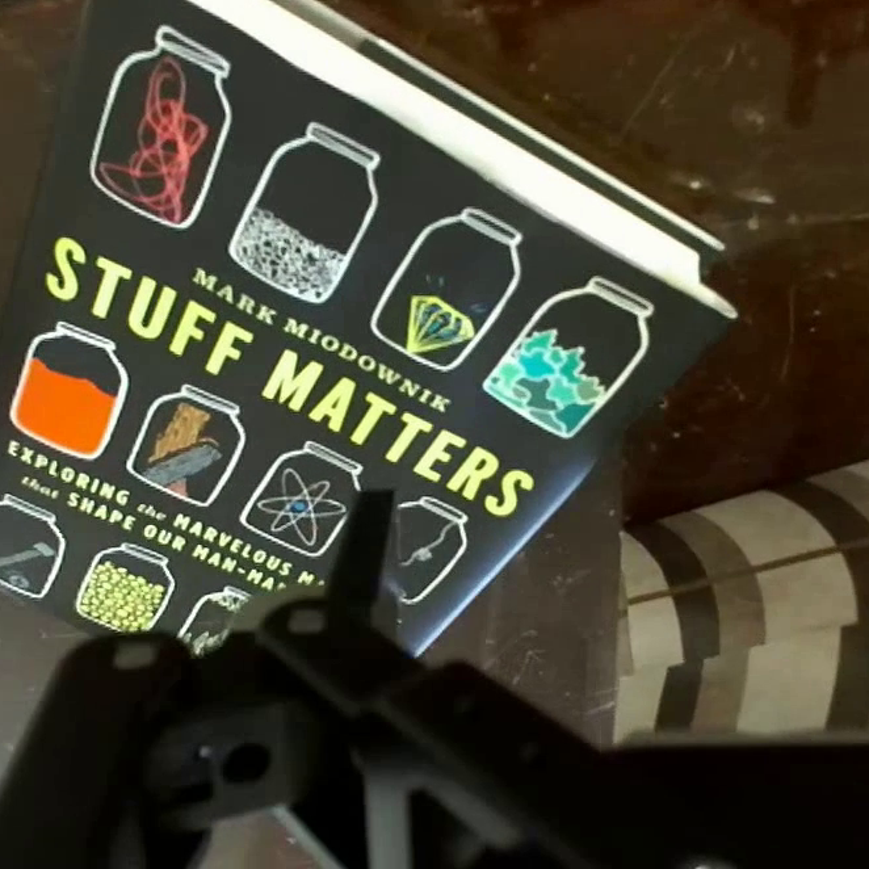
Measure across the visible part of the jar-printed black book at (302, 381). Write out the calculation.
Actual span ≈ 14.5 cm
Edge pixels: (30, 220), (541, 522)
Apparent span = sqrt((541 - 30)^2 + (522 - 220)^2) = 594 px
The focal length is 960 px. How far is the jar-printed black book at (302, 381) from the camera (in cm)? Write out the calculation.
Depth = focal length * actual span / apparent span = 960 * 14.5 / 594 = 23.4 cm
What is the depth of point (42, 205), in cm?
21.7
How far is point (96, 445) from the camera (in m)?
0.266
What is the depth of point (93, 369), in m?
0.248
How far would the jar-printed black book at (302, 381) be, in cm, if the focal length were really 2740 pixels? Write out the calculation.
Depth = focal length * actual span / apparent span = 2740 * 14.5 / 594 = 66.9 cm
